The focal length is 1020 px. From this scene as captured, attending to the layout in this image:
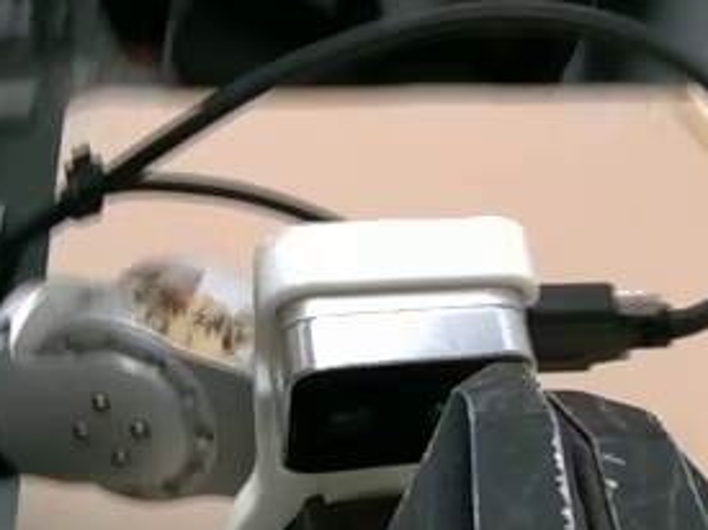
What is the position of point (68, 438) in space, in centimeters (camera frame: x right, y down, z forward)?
(-7.9, 4.9, 28.9)

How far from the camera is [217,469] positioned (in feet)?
0.946

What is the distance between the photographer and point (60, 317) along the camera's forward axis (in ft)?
0.926

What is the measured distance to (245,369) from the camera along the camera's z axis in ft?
0.901

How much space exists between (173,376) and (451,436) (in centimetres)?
20.3

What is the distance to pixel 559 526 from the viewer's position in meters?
0.066

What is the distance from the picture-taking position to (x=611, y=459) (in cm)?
7.3

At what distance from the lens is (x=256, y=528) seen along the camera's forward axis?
0.195 meters

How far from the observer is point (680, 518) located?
6.7 centimetres

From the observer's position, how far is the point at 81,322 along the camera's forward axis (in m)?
0.277

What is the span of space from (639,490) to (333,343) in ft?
0.308

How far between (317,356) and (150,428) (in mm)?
133

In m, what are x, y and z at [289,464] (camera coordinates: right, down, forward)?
(-0.011, 0.034, 0.174)

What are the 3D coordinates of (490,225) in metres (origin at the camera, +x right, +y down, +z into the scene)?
(0.024, -0.007, 0.178)

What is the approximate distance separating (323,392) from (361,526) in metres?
0.032

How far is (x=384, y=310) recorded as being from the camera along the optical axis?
6.53 inches
